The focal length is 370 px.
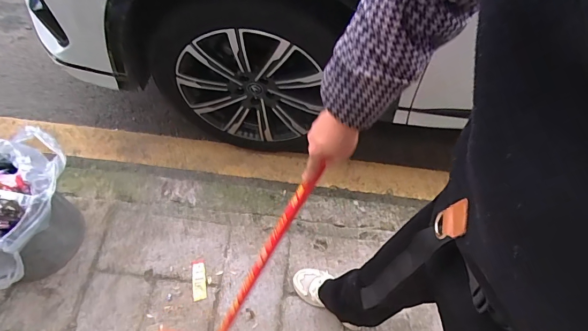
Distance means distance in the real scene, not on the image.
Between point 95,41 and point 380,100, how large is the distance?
1166 mm

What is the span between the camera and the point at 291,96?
4.008 feet

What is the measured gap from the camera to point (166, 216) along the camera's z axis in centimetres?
124.3

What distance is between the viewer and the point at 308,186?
60.5 cm

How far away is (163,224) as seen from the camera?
1.228 metres

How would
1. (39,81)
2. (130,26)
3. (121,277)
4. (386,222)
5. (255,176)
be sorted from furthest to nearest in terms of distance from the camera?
(39,81) → (255,176) → (386,222) → (121,277) → (130,26)

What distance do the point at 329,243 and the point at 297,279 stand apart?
0.173 metres

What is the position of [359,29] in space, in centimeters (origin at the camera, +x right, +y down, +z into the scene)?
(7.3, -15.3, 41.2)

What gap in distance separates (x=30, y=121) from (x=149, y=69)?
766mm

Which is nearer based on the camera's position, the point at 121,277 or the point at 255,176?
the point at 121,277

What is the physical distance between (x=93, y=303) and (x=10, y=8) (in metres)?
1.924

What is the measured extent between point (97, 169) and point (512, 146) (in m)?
1.469

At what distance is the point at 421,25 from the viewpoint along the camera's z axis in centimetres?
37.7

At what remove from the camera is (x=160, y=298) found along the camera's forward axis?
1121mm

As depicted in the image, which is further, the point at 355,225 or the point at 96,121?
the point at 96,121

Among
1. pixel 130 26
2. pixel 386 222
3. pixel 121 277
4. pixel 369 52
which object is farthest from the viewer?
pixel 386 222

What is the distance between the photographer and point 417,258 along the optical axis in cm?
41.5

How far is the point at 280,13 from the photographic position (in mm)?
945

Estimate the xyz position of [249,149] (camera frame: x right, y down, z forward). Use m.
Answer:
(-0.180, -0.065, 1.496)

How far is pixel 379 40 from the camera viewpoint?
399 mm

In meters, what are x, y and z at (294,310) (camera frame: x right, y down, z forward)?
(0.001, 0.444, 1.119)

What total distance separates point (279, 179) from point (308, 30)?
626mm
